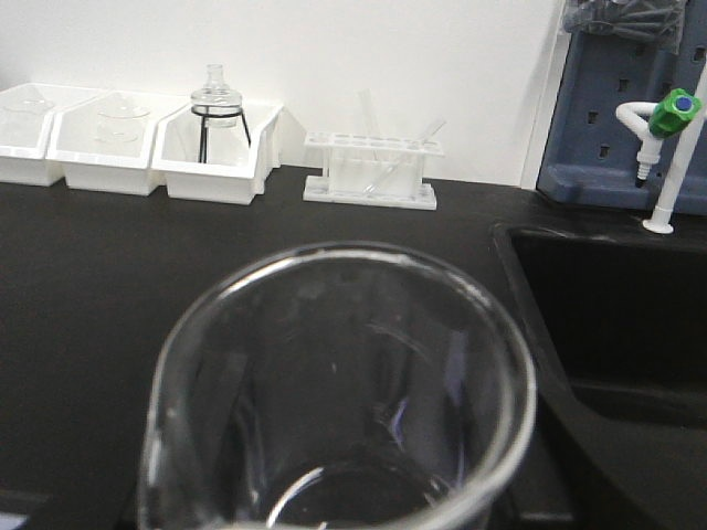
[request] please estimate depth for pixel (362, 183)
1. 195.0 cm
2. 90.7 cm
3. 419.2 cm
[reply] 2.
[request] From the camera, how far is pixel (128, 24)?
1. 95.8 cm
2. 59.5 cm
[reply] 1.
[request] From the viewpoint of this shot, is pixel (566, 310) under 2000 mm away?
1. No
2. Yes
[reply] 2.
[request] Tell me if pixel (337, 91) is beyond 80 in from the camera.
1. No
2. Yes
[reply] 1.
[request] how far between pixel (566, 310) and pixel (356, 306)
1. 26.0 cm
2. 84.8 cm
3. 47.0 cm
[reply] 2.
